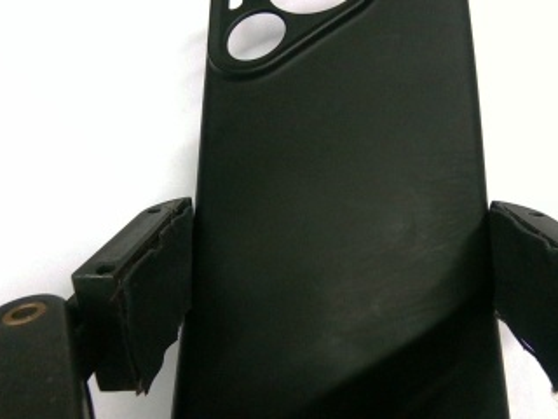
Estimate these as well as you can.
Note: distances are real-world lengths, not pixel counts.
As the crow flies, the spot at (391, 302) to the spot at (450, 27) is 3.0 in.
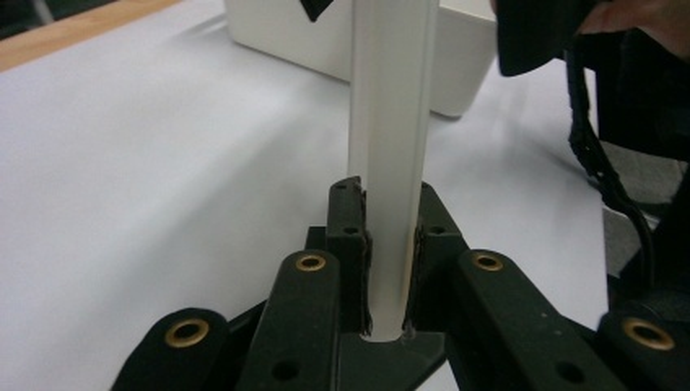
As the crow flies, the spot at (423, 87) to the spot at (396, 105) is 0.2 in.
